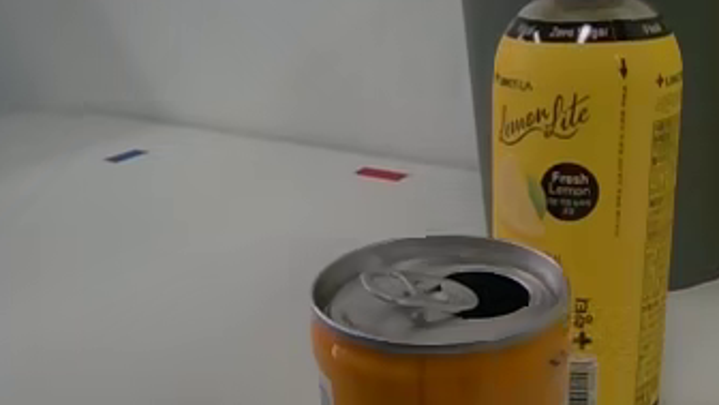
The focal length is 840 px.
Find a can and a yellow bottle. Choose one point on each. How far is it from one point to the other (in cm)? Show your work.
Can: pixel (444, 401), depth ≈ 14.9 cm
Yellow bottle: pixel (587, 101), depth ≈ 25.8 cm
Offset in the image plane ≈ 8.3 cm
Depth offset = 25.8 - 14.9 = 10.9 cm
Straight-line distance = √(offset in the image plane² + depth offset²) = √(8.3² + 10.9²) = 13.7 cm
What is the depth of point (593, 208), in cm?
27.0
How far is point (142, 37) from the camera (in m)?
0.83
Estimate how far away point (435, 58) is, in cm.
67.3
